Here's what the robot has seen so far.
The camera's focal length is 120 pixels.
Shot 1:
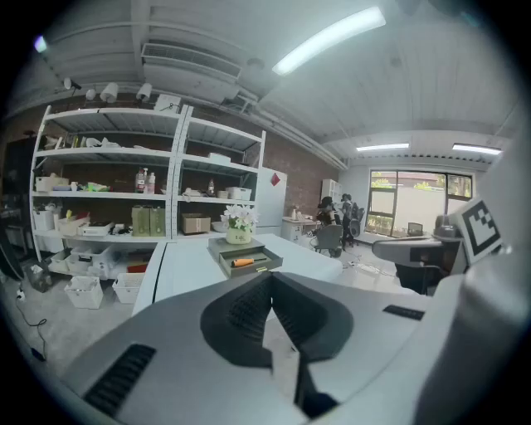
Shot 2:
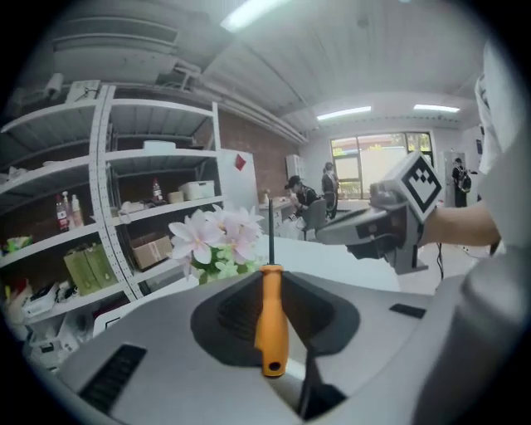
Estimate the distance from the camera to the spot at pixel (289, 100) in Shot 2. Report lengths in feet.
About 7 feet from the camera.
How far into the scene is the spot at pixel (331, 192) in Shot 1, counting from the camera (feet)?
The depth is 12 feet.
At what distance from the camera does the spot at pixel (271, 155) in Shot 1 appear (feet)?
8 feet or so.
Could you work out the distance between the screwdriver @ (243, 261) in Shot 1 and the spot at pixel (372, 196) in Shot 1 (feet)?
I get 16 feet.
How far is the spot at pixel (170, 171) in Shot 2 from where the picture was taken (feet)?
About 4 feet.
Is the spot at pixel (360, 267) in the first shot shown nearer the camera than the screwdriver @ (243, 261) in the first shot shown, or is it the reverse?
The nearer one is the screwdriver @ (243, 261) in the first shot shown.
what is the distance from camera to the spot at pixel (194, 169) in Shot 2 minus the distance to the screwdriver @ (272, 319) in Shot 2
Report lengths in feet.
4 feet, approximately.
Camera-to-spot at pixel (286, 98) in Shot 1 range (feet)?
6 feet.
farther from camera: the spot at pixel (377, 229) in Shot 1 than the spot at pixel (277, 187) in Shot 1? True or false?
true
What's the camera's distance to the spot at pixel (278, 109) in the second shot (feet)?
Roughly 8 feet.
